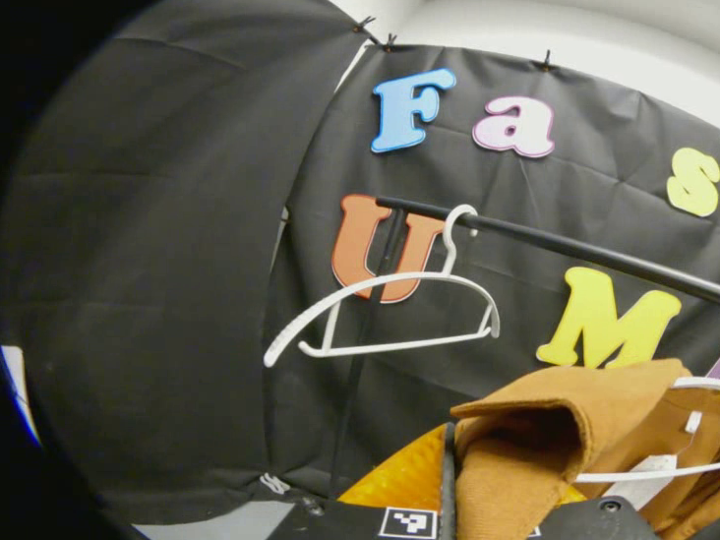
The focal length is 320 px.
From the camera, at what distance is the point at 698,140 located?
42.1cm

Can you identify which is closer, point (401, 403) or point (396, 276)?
point (396, 276)

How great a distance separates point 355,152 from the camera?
3.053 feet

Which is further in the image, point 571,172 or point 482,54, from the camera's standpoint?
point 482,54

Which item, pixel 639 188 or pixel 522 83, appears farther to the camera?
pixel 522 83

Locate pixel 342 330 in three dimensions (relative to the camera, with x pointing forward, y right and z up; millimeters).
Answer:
(881, -54, -192)

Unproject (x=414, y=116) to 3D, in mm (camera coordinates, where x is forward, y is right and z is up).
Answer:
(871, 131, 544)

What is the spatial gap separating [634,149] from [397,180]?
693mm

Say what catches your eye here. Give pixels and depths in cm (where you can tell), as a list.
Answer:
- black rail (626, 266): 18.0 cm
- brown garment (584, 419)
- collar (637, 403)

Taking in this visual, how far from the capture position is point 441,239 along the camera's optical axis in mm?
791

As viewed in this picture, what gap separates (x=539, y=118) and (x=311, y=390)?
1150 mm

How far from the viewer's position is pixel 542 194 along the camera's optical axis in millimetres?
679

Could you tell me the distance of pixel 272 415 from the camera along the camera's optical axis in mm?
972

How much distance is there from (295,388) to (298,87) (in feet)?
3.438

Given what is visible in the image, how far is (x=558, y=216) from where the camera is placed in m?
0.654

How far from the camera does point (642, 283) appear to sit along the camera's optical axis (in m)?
0.511

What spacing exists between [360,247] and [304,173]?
33.2 cm

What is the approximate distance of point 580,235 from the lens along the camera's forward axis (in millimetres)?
619
